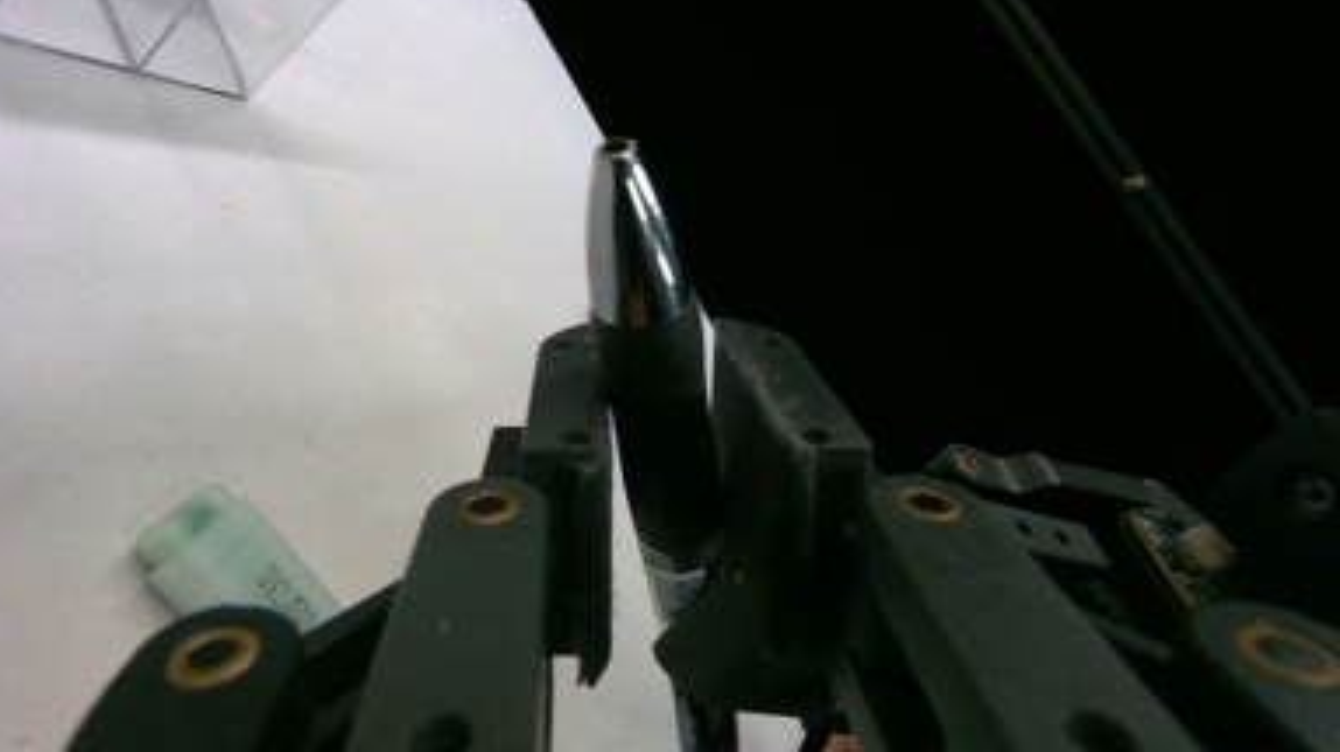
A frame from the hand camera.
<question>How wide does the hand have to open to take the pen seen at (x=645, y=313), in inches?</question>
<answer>0.5 in</answer>
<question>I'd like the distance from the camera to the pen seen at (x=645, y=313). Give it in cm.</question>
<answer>8.3 cm</answer>
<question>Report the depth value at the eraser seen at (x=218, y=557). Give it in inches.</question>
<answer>6.2 in</answer>
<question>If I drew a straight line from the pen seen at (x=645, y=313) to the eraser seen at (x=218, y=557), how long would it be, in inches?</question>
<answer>4.8 in</answer>
